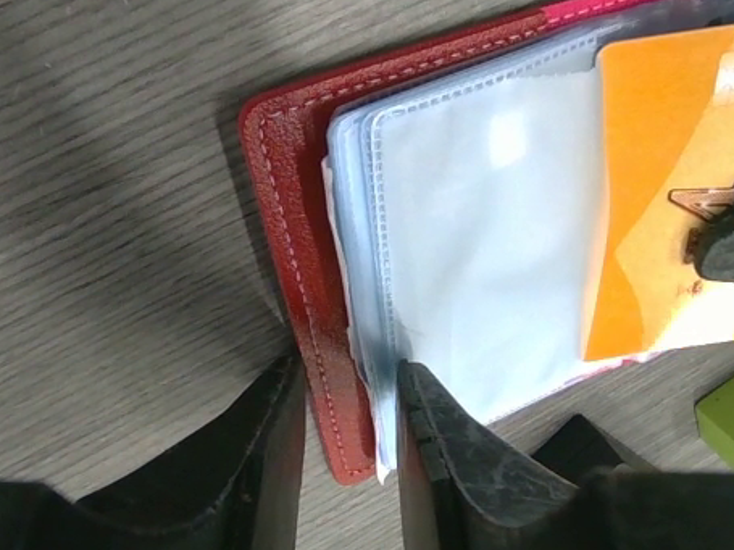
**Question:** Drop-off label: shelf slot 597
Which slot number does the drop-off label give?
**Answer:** The label gives slot number 597.

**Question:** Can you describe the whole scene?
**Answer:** A dark red stitched holder with clear plastic sleeves lies open on a grey wood-grain surface, with an orange and white card on its right side. Two black gripper fingers reach in from the bottom, on either side of the holder's edge. A green object and some dark objects are partly visible on the right.

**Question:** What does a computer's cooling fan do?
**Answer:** It moves air over the hot parts inside so they don't overheat.

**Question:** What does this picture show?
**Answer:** A gripper's two dark fingers are around the edge of a red wallet-like holder with clear plastic sleeves and an orange card, on a grey wood-grain surface.

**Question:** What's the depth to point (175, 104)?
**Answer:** Approximately 0.110 metres

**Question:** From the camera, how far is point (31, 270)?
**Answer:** Approximately 0.115 metres

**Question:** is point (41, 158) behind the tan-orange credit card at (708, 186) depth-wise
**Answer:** No

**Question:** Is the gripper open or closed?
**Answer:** Partly open

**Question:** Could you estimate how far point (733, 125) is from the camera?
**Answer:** Approximately 0.138 metres

